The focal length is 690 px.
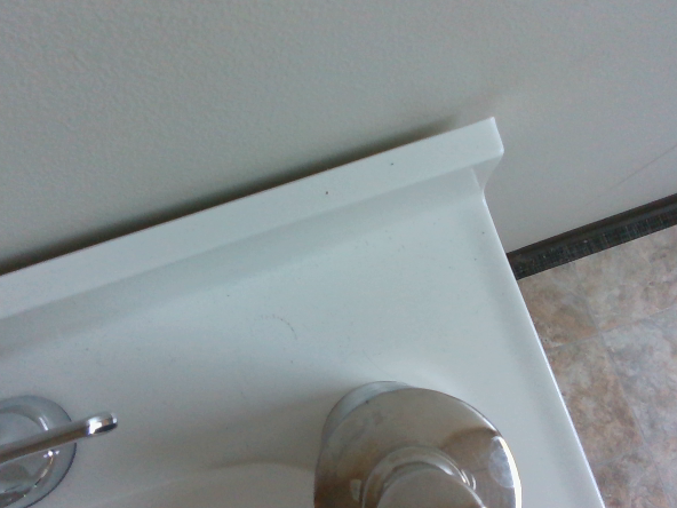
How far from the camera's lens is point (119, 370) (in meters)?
0.350

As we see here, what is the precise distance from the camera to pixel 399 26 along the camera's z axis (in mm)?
219

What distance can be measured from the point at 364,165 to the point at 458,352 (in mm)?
116

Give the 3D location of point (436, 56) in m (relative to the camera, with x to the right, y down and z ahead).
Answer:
(0.035, -0.071, 0.250)

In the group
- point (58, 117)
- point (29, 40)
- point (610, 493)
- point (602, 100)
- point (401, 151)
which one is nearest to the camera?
point (29, 40)

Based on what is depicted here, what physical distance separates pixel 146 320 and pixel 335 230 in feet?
0.351

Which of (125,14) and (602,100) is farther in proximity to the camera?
(602,100)

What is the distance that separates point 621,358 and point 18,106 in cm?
123.5

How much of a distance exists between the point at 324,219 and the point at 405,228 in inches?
2.61

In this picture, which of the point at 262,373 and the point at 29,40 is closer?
the point at 29,40

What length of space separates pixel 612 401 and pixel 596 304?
170 millimetres

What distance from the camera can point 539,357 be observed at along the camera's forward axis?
36.1cm

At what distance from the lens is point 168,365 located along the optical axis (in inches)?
13.84

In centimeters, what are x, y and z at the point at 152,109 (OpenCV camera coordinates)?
(-5.8, -4.5, 21.6)

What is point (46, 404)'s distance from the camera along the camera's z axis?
1.122ft

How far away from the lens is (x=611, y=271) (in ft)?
4.184

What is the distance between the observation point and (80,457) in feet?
1.126

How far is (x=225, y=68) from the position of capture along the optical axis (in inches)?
8.09

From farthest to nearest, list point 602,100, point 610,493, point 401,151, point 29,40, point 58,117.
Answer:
1. point 610,493
2. point 602,100
3. point 401,151
4. point 58,117
5. point 29,40

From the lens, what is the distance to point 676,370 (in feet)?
4.107

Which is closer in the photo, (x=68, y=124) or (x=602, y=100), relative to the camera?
(x=68, y=124)

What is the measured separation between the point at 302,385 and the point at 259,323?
3.9 centimetres

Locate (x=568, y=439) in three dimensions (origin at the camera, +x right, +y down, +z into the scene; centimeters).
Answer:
(11.7, 9.4, 35.5)
